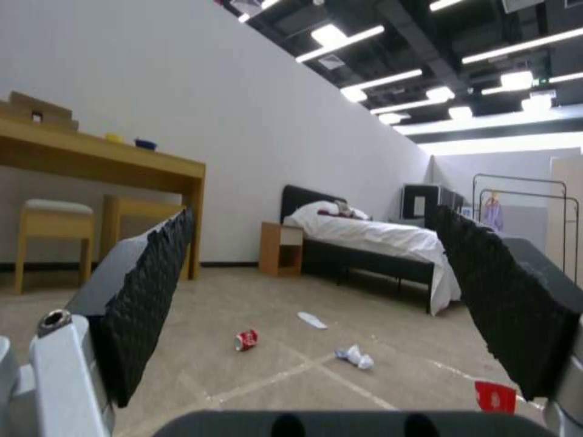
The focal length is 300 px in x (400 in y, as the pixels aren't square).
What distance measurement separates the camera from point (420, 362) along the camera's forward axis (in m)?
1.488

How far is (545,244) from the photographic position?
5.144 meters

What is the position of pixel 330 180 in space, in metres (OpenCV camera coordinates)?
(0.566, -0.407, 4.369)

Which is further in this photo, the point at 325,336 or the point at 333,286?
the point at 333,286

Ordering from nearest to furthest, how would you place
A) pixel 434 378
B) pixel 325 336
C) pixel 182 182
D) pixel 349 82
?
pixel 434 378, pixel 325 336, pixel 182 182, pixel 349 82

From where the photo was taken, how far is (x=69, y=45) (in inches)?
88.03

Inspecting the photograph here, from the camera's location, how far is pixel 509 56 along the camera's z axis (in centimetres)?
596.3

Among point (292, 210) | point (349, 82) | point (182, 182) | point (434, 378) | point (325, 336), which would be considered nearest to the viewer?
point (434, 378)

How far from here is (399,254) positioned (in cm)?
265.3

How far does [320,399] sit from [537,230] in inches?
236.93

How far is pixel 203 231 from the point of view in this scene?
3018mm

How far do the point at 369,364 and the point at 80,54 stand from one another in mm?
2632

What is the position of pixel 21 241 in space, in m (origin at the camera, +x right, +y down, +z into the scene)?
(-1.512, 0.101, 1.653)

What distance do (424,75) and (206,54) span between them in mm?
5882

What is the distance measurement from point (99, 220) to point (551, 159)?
6909 mm

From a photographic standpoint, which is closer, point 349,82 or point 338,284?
point 338,284

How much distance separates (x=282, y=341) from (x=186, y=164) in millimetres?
1462

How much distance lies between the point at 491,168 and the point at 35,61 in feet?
22.269

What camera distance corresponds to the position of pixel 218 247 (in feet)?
10.306

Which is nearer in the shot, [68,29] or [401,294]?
[68,29]

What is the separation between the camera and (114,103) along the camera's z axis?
2450 mm

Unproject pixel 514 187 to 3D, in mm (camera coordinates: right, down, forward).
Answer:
(4158, -413, 5534)

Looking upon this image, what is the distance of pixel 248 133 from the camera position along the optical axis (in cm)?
336.5
